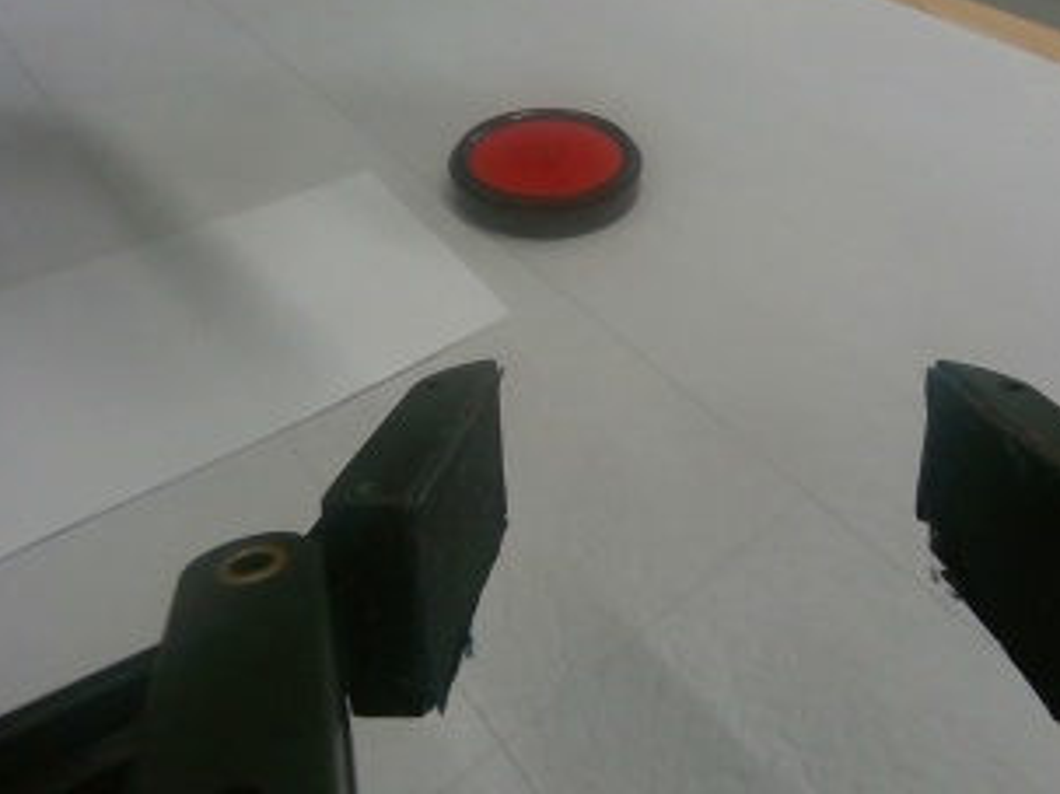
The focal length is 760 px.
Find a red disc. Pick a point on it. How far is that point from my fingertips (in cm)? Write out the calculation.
Where the fingertips would meet: pixel (706, 417), depth: about 11.2 cm
Red disc: pixel (547, 155), depth: about 27.5 cm
Forward = object depth - fingertip depth = 27.5 - 11.2 = 16.3 cm
Right of the fingertips: about -4.4 cm
Down from the fingertips: about -8.5 cm
Distance = sqrt(forward^2 + right^2 + down^2) = sqrt(16.3^2 + (-4.4)^2 + (-8.5)^2) = 18.9 cm
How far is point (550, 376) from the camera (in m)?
0.215
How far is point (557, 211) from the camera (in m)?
0.252
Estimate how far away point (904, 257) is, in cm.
25.9
